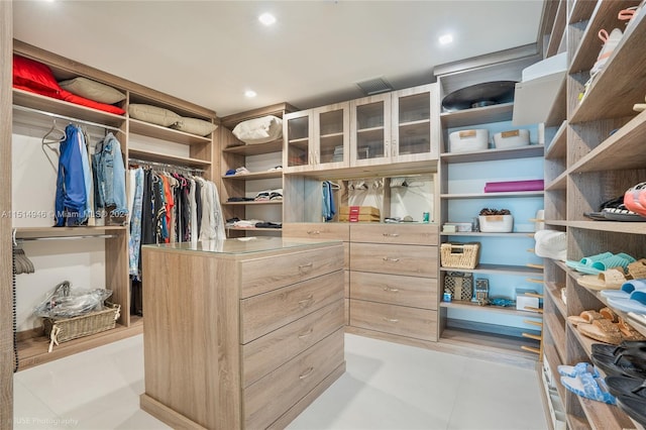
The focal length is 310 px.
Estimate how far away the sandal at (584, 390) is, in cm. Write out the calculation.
Edges: (560, 378), (614, 397)
Physical size across the line of sight ~ 20.2 cm
Size in the image = sqrt((614 - 560)**2 + (397 - 378)**2) = 57 px
Depth = focal length * physical size / size in the image = 310 * 20.2 / 57 = 109.9 cm
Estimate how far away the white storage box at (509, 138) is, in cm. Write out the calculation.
Edges: (493, 141), (529, 136)
Physical size across the line of sight ~ 29.0 cm
Size in the image = sqrt((529 - 493)**2 + (141 - 136)**2) = 36 px
Depth = focal length * physical size / size in the image = 310 * 29.0 / 36 = 249.7 cm
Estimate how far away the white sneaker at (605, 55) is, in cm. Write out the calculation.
Edges: (620, 29), (590, 75)
Physical size across the line of sight ~ 17.8 cm
Size in the image = sqrt((620 - 590)**2 + (75 - 29)**2) = 55 px
Depth = focal length * physical size / size in the image = 310 * 17.8 / 55 = 100.3 cm
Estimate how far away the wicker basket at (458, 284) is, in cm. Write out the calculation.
Edges: (443, 286), (473, 286)
Physical size across the line of sight ~ 26.8 cm
Size in the image = 473 - 443 = 30 px
Depth = focal length * physical size / size in the image = 310 * 26.8 / 30 = 276.9 cm
